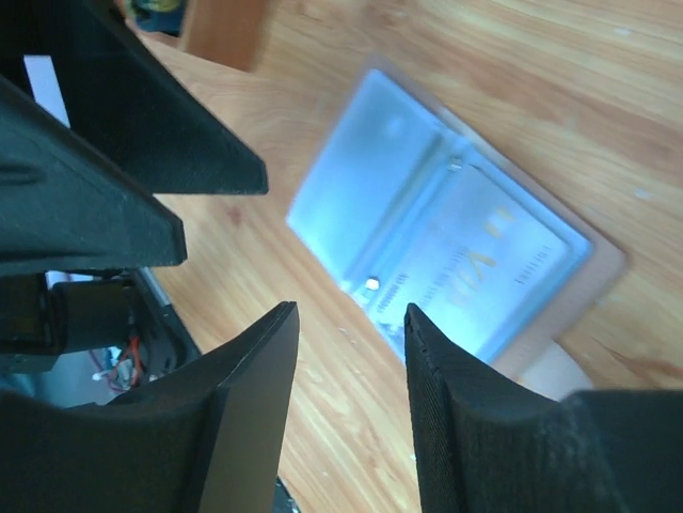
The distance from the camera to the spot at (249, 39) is 29.9 centimetres.
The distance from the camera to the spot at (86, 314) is 39.4 centimetres.
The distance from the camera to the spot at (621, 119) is 15.4 centimetres.
